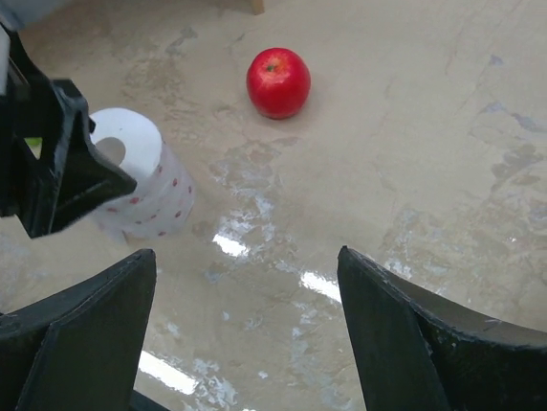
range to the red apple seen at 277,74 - 42 cm
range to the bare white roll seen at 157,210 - 39 cm
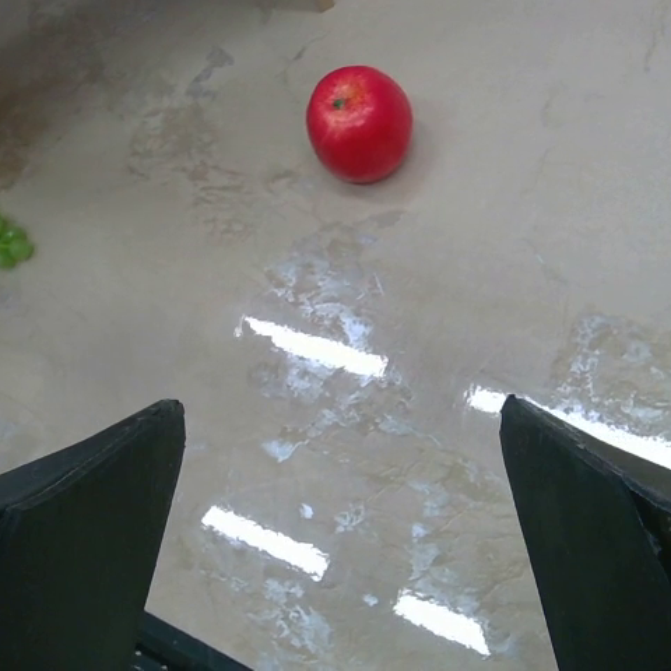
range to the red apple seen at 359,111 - 37 cm
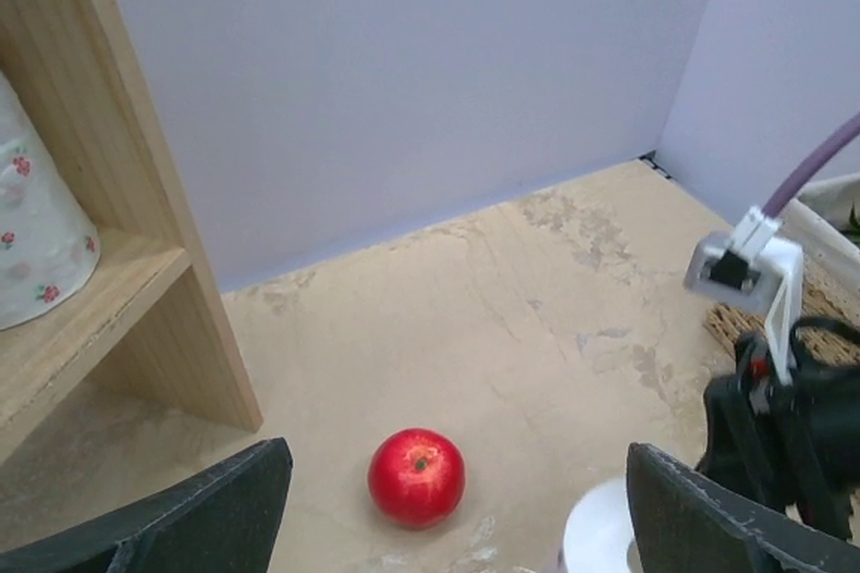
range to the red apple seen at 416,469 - 44 cm
